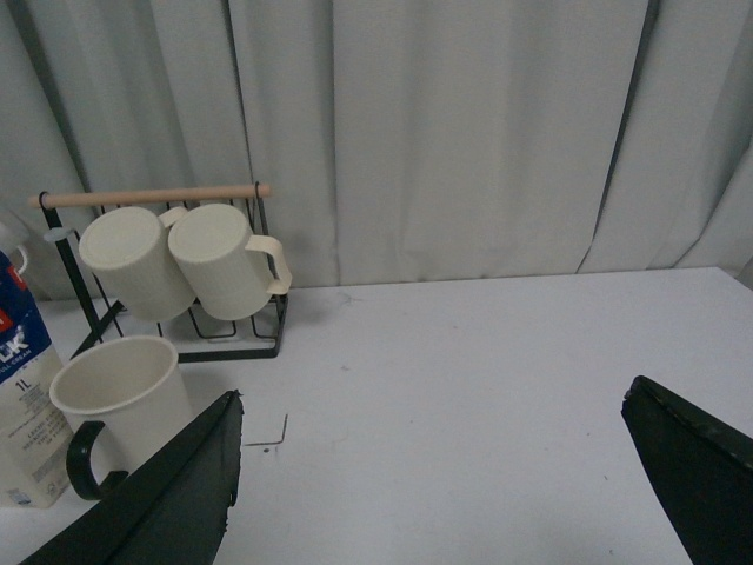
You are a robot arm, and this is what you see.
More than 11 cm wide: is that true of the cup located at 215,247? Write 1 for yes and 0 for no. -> 0
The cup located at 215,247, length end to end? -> about 11.6 cm
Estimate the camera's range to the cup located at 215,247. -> about 42.1 cm
